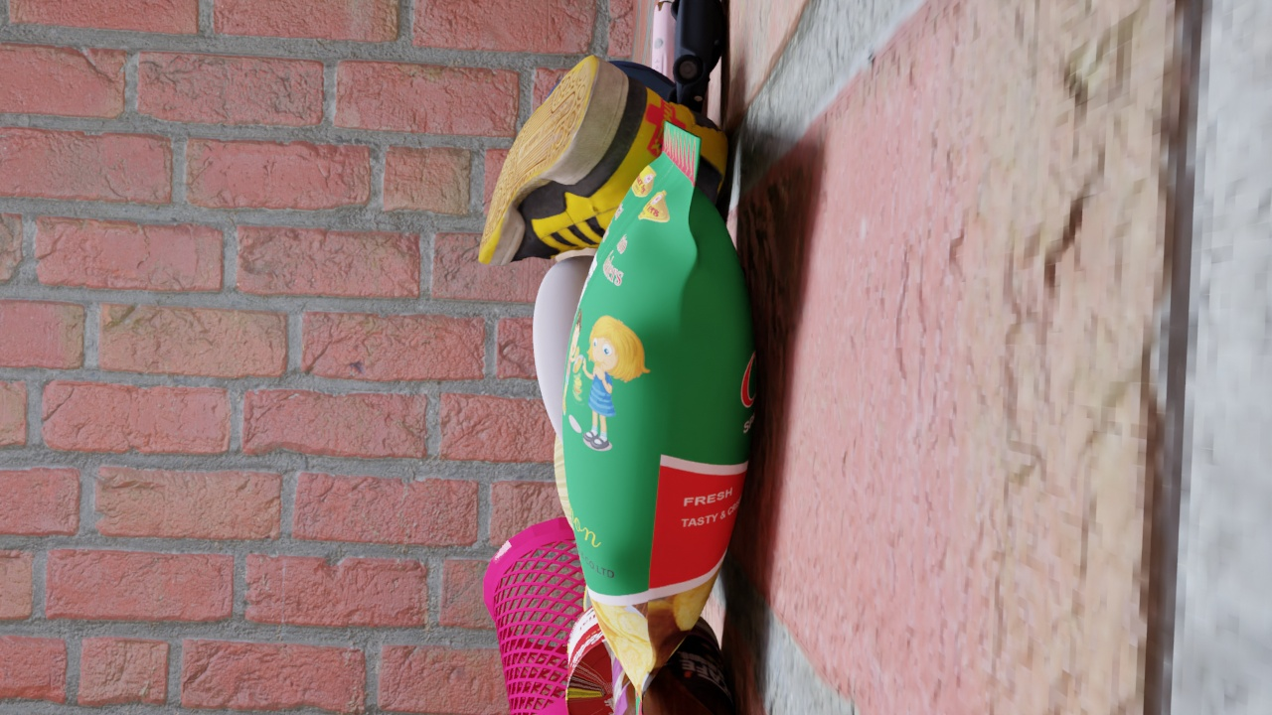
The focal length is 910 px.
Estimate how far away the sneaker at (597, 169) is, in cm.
61.6
